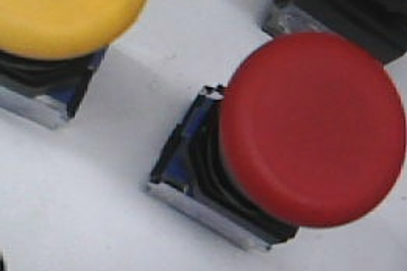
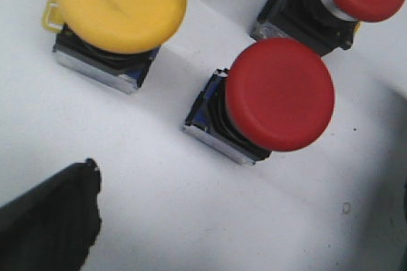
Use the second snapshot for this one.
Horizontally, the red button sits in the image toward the right.
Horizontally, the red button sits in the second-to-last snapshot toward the right.
